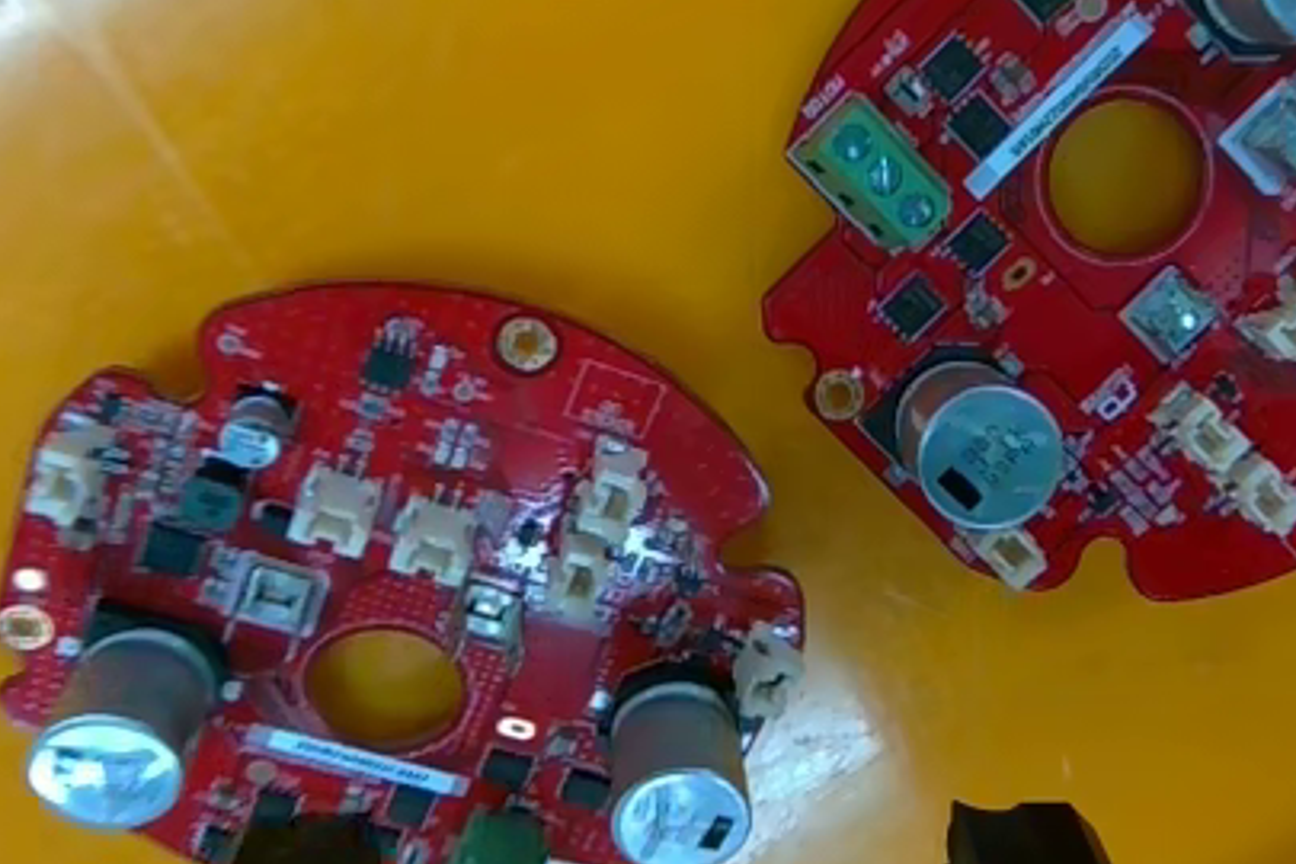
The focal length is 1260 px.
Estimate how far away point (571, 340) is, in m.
0.14
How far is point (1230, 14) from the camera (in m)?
0.14
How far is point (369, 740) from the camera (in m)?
0.16
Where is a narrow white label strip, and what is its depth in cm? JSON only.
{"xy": [1105, 52], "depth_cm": 14.7}
